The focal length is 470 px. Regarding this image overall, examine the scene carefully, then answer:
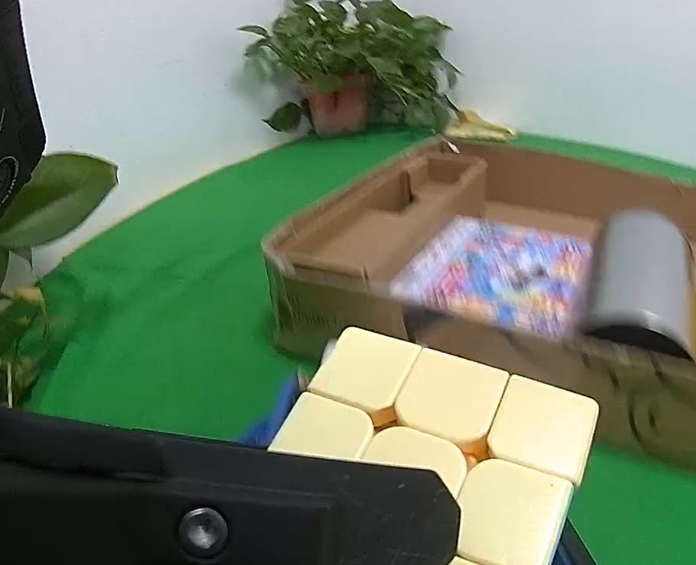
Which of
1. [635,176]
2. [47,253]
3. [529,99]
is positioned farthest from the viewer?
[529,99]

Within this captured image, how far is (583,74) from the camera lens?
86.6 centimetres

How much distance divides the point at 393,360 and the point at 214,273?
42.8 centimetres

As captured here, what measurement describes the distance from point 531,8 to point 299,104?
0.582 m

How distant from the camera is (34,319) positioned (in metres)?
0.415

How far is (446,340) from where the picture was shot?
0.268m

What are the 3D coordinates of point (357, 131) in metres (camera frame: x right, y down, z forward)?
(0.013, -0.357, 1.071)

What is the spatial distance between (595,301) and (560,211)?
12.75 inches

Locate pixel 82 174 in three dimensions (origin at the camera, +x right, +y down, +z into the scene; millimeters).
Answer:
(-231, -107, 362)

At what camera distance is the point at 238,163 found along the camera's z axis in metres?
0.992

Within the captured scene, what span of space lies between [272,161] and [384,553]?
952 millimetres

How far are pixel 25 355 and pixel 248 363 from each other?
281mm

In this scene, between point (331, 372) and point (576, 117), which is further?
point (576, 117)

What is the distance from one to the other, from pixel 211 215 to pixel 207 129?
34.1cm

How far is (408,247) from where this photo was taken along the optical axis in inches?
14.40

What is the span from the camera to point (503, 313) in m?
0.302

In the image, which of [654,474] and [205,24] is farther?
[205,24]

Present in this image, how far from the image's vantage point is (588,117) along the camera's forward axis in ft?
2.957

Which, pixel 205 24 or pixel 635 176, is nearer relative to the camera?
pixel 635 176

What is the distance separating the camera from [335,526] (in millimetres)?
57

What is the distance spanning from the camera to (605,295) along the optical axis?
237 millimetres

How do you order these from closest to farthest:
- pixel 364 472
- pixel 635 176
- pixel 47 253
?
pixel 364 472, pixel 635 176, pixel 47 253

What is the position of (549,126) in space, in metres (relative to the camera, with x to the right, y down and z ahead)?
(0.432, -0.376, 0.966)
